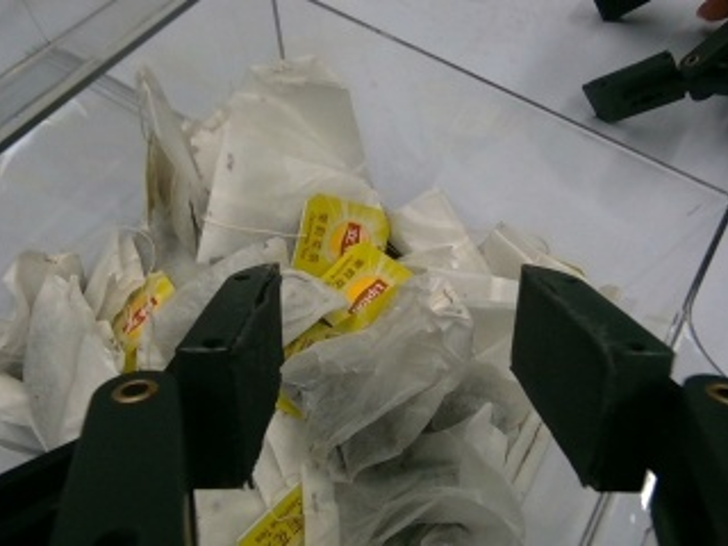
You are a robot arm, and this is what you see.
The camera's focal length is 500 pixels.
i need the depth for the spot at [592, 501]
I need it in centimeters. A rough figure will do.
That's 17 cm.
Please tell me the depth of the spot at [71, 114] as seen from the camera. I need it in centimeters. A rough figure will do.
The depth is 26 cm.
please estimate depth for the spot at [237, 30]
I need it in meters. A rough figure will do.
The depth is 0.29 m.
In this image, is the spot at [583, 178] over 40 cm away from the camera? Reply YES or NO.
NO.
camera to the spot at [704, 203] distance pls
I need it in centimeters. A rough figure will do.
Looks like 23 cm.
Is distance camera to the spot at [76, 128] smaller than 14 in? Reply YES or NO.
YES.
